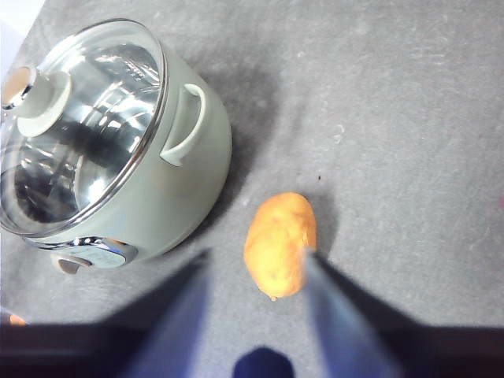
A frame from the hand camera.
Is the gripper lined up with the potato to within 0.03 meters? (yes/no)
No.
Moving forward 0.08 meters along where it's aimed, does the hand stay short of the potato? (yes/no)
Yes.
